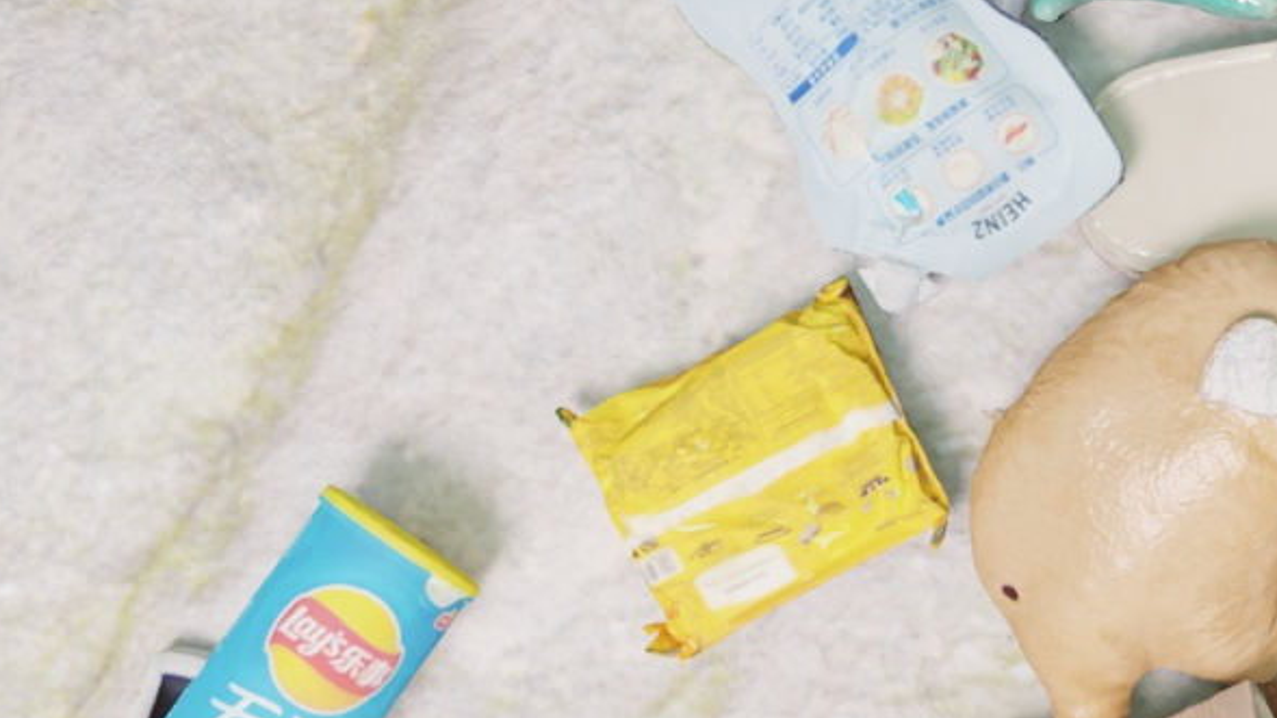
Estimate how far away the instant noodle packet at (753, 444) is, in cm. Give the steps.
Endpoints: (616, 531), (899, 401)
Actual size ≈ 11.8 cm
Apparent size = √((899 - 616)² + (531 - 401)²) = 311 px
Focal length ≈ 1990 px
Depth = focal length × actual size / apparent size = 1990 × 11.8 / 311 = 75.5 cm
